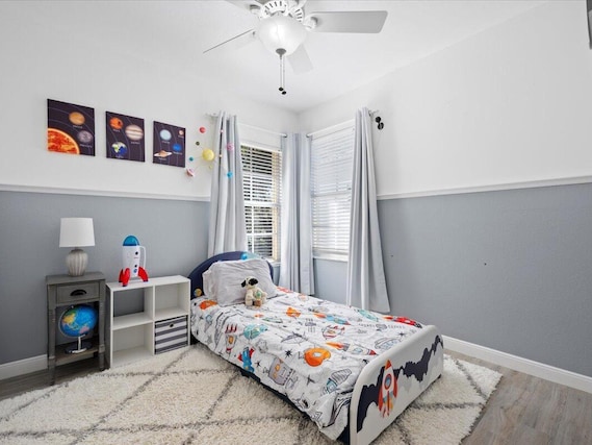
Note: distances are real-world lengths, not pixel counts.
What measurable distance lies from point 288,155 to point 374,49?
5.21 feet

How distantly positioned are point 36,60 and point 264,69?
1859 millimetres

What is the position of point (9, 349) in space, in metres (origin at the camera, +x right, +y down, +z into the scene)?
(-2.12, 0.94, 2.16)

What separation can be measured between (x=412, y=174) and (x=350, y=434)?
2327mm

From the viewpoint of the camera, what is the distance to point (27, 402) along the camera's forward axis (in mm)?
1819

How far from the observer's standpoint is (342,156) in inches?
143

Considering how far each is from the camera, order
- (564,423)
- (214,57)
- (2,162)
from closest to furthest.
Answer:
(564,423)
(2,162)
(214,57)

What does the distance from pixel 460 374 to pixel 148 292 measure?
2.61 m

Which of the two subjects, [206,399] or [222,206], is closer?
[206,399]

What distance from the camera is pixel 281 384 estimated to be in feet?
5.64

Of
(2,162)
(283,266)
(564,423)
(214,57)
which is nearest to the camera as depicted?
(564,423)

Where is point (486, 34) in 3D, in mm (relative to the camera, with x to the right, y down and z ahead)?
(1561, -1536, 2424)

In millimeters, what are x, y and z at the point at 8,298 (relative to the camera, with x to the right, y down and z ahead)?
(-2120, 560, 2151)

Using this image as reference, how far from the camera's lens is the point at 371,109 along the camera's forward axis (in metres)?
3.26

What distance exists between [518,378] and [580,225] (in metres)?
1.17

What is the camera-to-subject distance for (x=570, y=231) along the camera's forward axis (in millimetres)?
2068

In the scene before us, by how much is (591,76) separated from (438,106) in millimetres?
1003

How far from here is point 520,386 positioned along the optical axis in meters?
2.06

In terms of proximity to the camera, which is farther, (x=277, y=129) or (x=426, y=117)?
(x=277, y=129)

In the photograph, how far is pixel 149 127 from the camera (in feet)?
9.24

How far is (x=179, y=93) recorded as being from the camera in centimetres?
302

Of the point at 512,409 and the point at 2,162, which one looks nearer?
the point at 512,409

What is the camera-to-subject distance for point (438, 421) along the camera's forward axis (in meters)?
1.67
